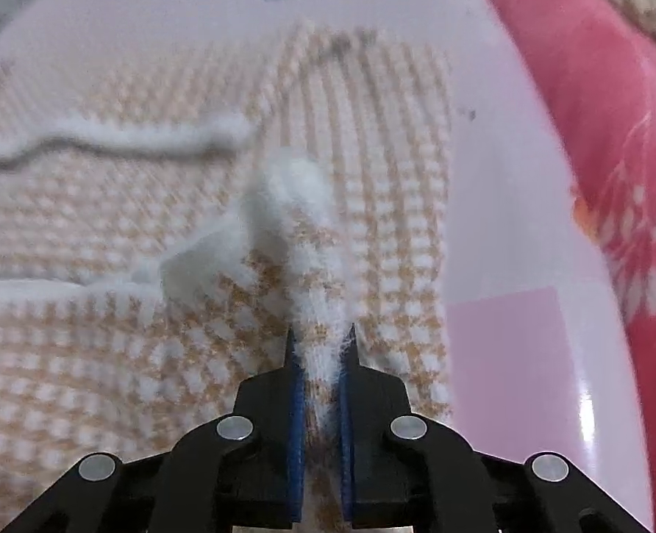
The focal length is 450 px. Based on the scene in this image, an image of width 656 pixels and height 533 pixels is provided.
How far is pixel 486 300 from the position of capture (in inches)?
7.57

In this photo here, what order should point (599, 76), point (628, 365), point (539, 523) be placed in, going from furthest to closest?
point (599, 76) → point (628, 365) → point (539, 523)

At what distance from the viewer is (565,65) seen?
286 millimetres

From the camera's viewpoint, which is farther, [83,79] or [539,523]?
[83,79]

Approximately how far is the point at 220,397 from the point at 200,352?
0.60 inches

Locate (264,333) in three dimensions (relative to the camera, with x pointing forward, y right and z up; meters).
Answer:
(0.117, -0.017, -0.018)

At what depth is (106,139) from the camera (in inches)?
8.72

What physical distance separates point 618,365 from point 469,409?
0.077 metres

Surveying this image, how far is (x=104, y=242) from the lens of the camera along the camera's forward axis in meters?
0.188

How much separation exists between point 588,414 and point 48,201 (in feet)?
0.899

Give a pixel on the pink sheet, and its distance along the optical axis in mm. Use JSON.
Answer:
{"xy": [522, 342], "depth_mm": 181}

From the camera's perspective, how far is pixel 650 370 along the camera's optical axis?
183 mm

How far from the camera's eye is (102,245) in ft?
0.614

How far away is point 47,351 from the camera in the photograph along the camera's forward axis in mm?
142

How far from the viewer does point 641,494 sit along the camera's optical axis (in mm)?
141

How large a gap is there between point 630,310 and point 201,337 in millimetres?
211

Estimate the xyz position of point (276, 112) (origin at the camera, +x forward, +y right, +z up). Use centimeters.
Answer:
(23.1, -2.8, 8.2)

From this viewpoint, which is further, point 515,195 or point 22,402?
point 515,195
